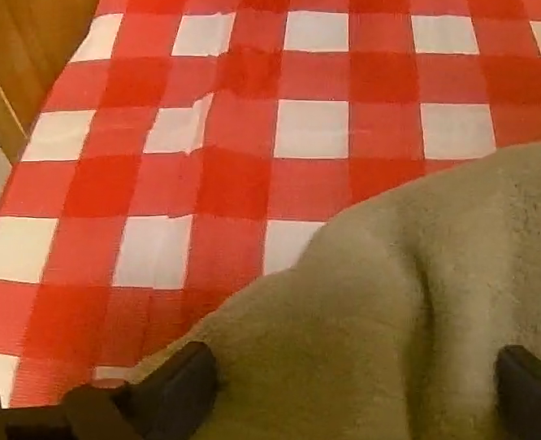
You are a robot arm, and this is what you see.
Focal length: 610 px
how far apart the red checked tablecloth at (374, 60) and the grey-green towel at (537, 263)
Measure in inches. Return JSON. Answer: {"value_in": 5.4}
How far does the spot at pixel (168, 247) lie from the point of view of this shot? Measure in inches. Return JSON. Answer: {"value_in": 8.0}
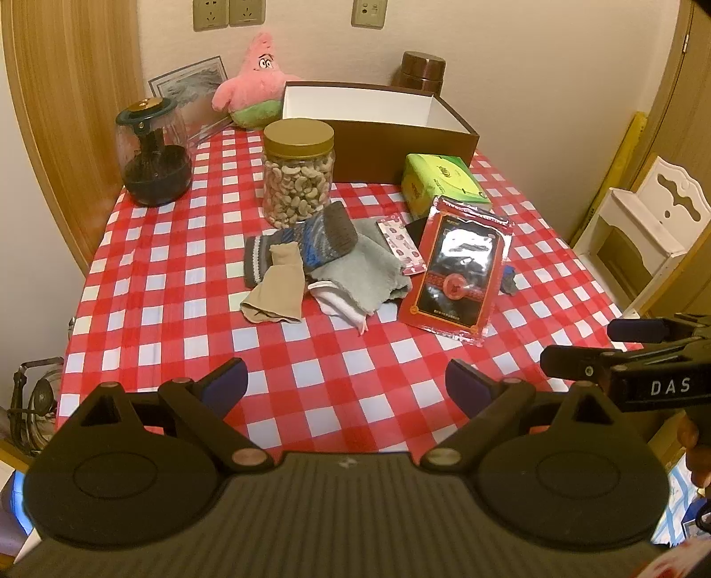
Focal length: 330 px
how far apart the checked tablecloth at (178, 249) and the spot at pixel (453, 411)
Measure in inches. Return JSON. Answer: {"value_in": 16.0}
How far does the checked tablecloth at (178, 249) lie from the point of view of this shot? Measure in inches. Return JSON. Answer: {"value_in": 16.7}
